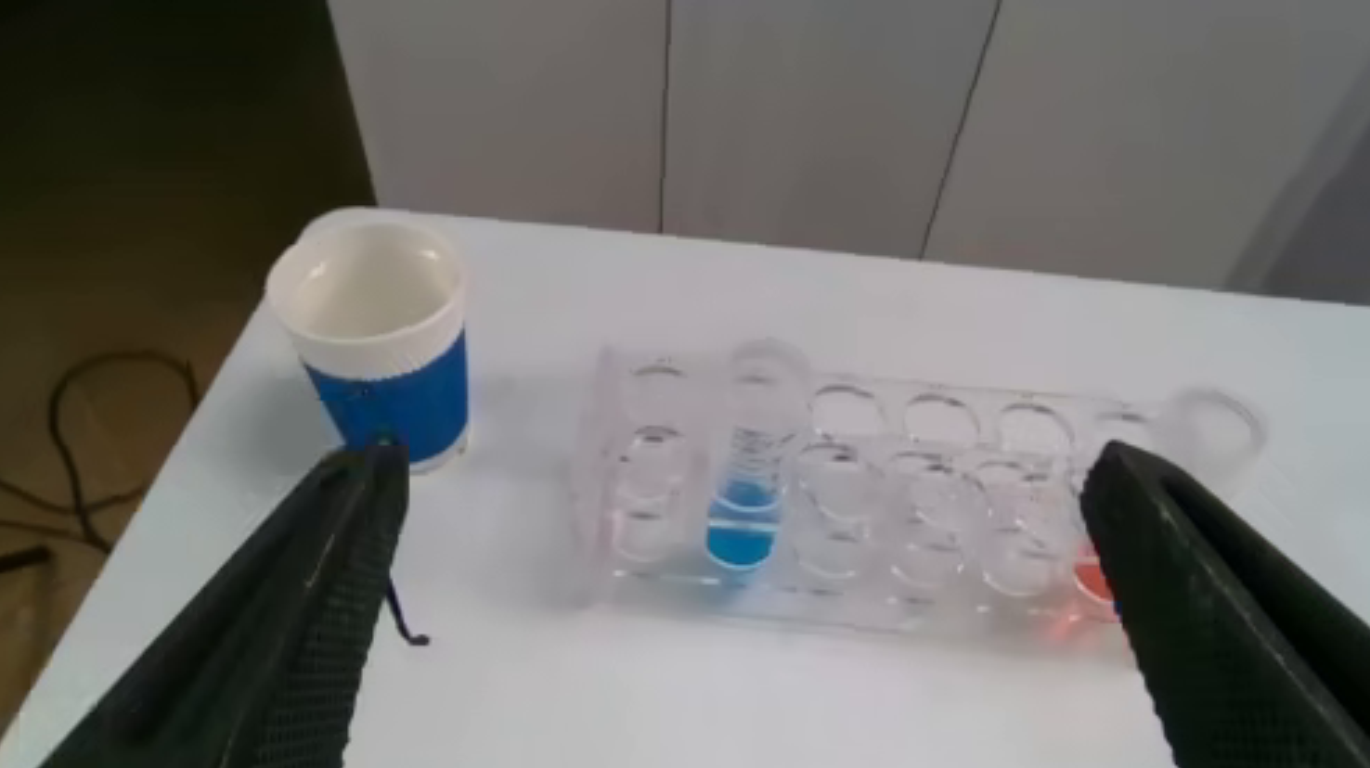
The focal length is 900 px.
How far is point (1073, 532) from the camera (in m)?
0.336
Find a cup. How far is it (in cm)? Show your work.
Pixel: (371, 276)
Edge pixels: (295, 349), (462, 344)
Apparent span = sqrt((462 - 295)**2 + (349 - 344)**2) = 167 px
Real span ~ 6.3 cm
Distance from the camera = focal length * real span / apparent span = 900 * 6.3 / 167 = 34.0 cm
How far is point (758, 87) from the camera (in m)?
1.166
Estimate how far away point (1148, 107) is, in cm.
98.7
